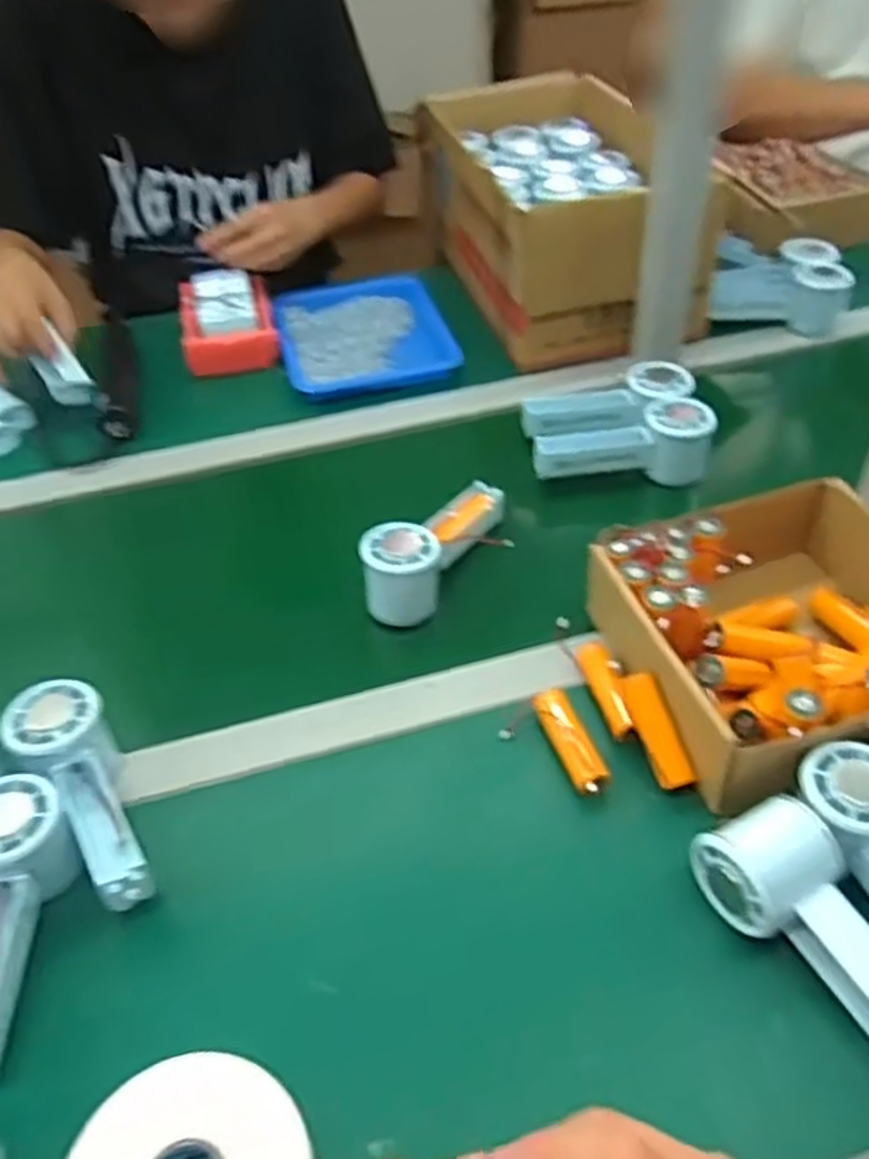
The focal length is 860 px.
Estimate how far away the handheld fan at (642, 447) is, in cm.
76.0
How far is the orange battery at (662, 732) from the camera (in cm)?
53.9
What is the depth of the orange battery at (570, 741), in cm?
55.4
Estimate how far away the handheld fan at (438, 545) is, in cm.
67.3
